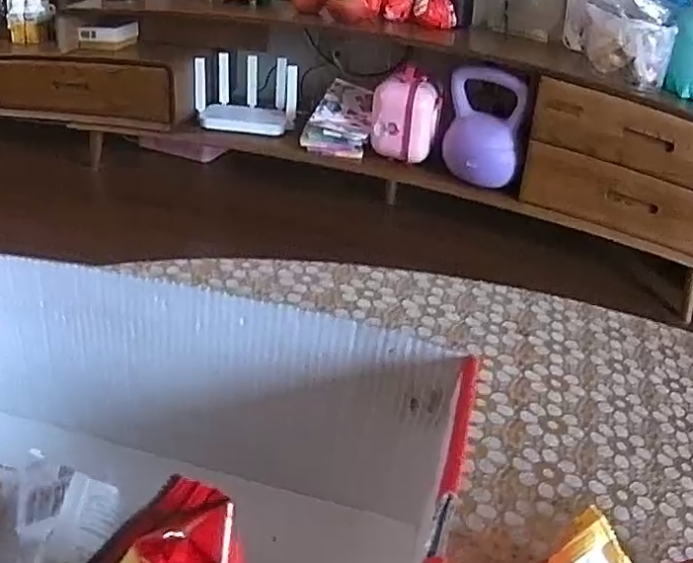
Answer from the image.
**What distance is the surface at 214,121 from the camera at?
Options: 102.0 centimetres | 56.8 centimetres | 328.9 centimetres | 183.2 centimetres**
183.2 centimetres

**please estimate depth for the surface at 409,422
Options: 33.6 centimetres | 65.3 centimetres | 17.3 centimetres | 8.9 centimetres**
33.6 centimetres

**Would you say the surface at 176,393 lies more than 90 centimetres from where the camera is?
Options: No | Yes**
No

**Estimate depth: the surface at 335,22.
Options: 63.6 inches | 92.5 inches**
63.6 inches

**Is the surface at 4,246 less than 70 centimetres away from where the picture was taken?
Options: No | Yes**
No

